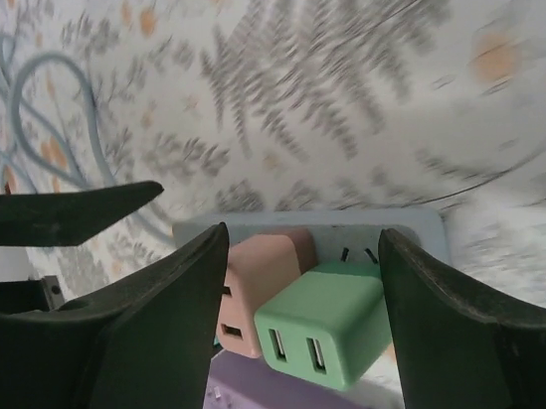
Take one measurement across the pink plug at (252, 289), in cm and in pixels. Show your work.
Physical size ≈ 5.5 cm
Edge pixels: (221, 341), (289, 229)
Size in pixels = √((289 − 221)² + (341 − 229)²) = 131 px
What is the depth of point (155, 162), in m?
0.301
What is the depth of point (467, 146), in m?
0.153
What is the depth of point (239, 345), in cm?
15.6
